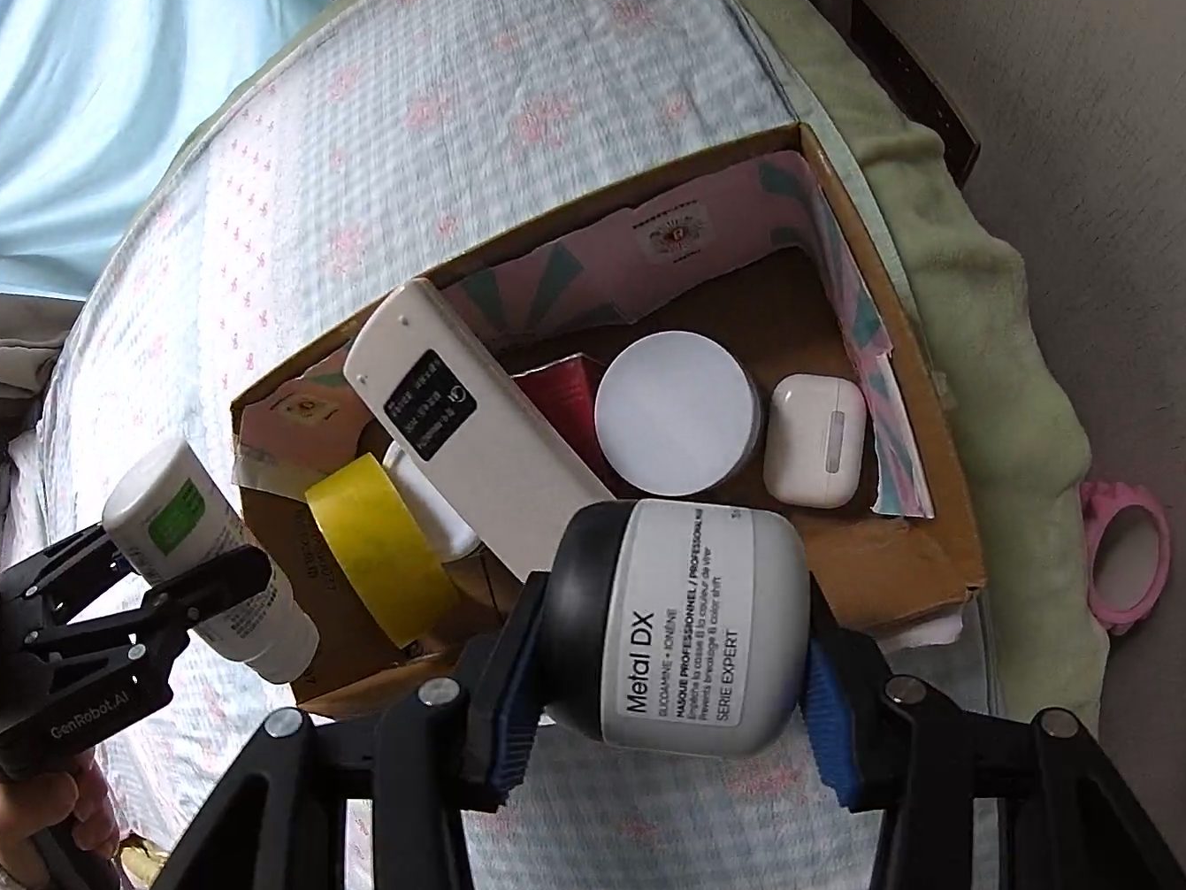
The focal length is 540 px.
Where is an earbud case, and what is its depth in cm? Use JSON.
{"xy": [816, 438], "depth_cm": 23.0}
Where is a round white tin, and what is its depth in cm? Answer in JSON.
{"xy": [675, 411], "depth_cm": 22.2}
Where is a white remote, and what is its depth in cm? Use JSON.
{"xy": [481, 421], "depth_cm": 19.3}
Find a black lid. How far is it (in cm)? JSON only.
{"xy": [581, 621], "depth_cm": 8.9}
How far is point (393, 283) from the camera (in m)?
0.317
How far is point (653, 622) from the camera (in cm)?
8.7
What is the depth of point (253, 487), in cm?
23.2
